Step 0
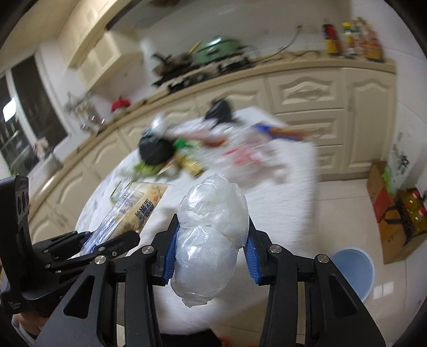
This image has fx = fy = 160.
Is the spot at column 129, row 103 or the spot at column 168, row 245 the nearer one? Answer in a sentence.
The nearer one is the spot at column 168, row 245.
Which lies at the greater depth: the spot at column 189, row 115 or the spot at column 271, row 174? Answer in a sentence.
The more distant is the spot at column 189, row 115.
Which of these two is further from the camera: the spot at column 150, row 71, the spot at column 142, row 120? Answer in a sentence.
The spot at column 150, row 71 is deeper.
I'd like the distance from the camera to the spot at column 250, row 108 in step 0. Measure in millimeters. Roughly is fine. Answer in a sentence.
The spot at column 250, row 108 in step 0 sits about 389 millimetres away.
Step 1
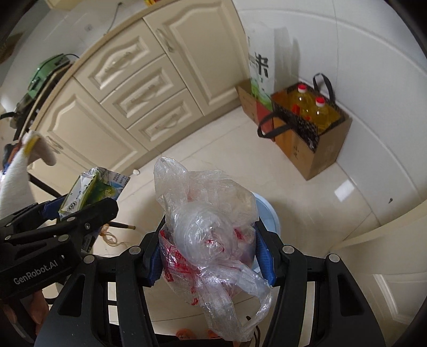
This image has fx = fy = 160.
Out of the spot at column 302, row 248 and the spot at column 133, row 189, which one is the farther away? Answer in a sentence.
The more distant is the spot at column 133, row 189.
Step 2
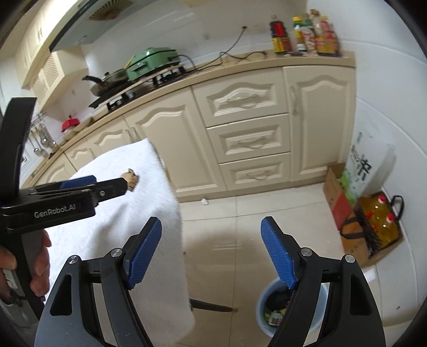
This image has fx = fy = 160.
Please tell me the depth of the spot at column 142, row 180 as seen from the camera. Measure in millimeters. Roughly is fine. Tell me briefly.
Roughly 232 millimetres.
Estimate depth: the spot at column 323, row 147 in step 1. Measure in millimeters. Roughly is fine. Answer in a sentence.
It's about 433 millimetres away.
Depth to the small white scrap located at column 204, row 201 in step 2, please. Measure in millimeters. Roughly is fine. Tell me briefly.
Close to 1093 millimetres.
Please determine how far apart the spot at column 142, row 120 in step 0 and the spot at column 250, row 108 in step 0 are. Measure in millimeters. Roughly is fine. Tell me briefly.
Around 914 millimetres.
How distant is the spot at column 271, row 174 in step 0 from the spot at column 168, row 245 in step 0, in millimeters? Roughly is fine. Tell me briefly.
~165 millimetres
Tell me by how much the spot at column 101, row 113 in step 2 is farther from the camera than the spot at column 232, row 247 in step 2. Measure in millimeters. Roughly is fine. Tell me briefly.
Looks like 424 millimetres.
